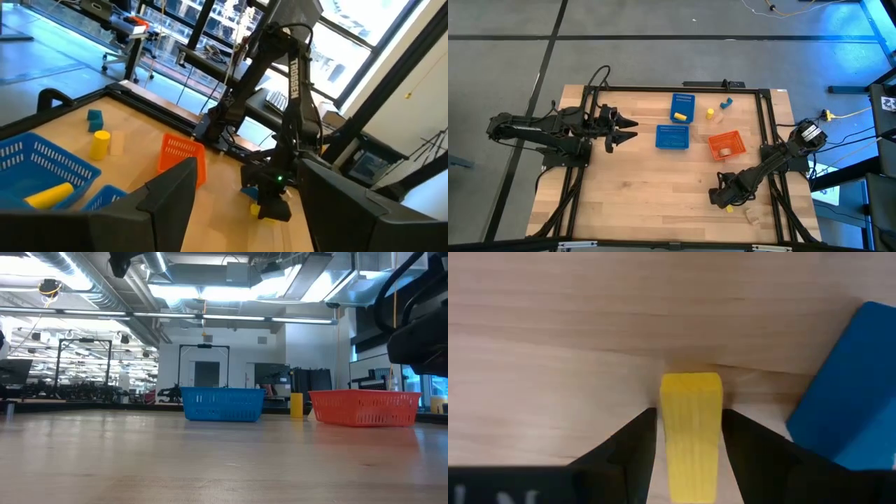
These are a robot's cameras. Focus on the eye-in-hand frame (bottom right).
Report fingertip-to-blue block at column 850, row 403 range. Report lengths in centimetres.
About 6.1 centimetres straight-line.
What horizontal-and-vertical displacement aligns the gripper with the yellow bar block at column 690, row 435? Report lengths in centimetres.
0.3 centimetres left and 0.1 centimetres down, then it's aligned.
